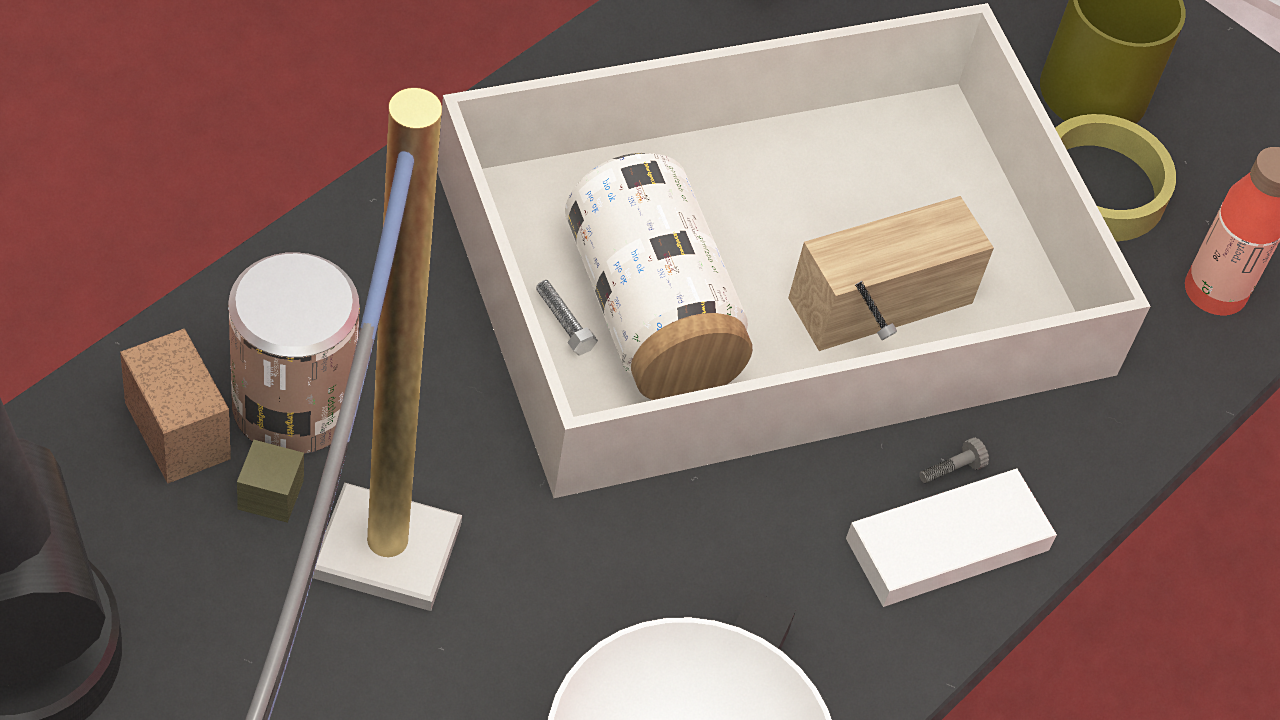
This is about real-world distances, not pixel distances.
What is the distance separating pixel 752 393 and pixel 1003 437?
188 mm

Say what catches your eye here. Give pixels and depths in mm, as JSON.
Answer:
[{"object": "bolt", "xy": [874, 309], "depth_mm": 1492}]

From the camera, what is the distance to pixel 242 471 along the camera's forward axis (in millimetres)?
1408

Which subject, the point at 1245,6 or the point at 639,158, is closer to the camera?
the point at 639,158

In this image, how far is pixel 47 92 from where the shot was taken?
276.7 cm

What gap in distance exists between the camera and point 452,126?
1524mm

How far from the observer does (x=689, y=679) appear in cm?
137.5

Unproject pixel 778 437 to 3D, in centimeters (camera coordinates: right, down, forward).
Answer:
(8.5, 4.7, 148.5)

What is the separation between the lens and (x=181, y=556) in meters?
1.406

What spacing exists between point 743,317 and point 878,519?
14.7 centimetres

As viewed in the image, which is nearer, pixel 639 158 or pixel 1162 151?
pixel 639 158

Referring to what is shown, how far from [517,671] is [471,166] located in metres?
0.320

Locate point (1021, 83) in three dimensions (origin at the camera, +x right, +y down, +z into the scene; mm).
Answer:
(251, -182, 1597)

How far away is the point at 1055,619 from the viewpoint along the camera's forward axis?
2.521 meters

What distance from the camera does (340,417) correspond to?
1141 mm

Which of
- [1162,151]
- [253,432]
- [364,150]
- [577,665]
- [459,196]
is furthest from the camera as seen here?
[364,150]

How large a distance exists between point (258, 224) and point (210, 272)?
46.61 inches

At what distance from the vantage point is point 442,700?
1372mm
